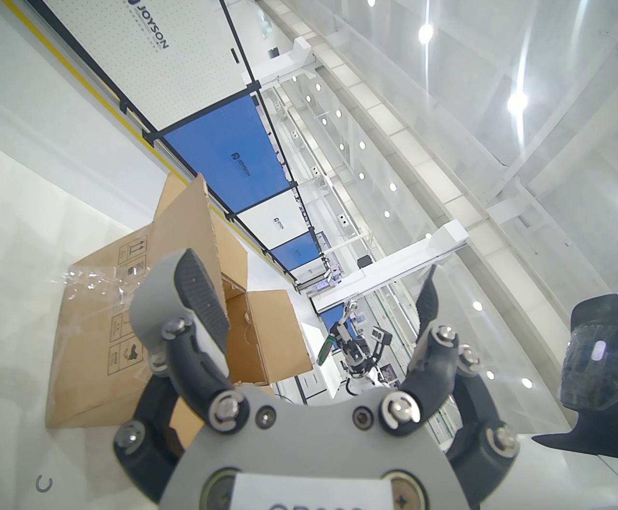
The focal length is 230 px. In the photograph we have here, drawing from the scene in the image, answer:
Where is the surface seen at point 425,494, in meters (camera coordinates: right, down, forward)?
(0.025, 0.054, 0.048)

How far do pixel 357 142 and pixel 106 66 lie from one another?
588.3cm

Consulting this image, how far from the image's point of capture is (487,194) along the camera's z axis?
158.13 inches

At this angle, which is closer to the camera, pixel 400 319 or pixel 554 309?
pixel 554 309

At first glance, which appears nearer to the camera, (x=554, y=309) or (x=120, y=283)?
(x=120, y=283)

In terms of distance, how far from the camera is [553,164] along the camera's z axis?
2790 millimetres

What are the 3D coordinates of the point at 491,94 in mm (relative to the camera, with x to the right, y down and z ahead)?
(2517, -2297, 3081)

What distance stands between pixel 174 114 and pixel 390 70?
4622mm

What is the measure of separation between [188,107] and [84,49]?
2.579 ft

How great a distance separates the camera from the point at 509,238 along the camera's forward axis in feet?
12.59

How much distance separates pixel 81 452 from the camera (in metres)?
0.25

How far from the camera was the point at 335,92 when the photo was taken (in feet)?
20.17

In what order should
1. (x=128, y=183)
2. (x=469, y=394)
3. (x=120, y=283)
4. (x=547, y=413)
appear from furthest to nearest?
1. (x=547, y=413)
2. (x=128, y=183)
3. (x=120, y=283)
4. (x=469, y=394)

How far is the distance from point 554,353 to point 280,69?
26.087 ft

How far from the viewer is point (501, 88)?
2896 mm

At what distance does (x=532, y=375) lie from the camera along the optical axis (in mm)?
3989

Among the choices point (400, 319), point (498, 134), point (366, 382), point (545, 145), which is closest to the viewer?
point (366, 382)

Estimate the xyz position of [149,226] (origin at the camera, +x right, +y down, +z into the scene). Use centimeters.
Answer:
(-24.8, -4.3, 33.6)

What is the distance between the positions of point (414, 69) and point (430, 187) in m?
2.18

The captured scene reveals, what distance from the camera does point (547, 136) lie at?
2.68 m

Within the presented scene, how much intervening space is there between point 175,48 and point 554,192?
4622 mm

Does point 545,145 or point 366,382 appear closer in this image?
point 366,382

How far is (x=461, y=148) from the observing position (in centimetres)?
405.9
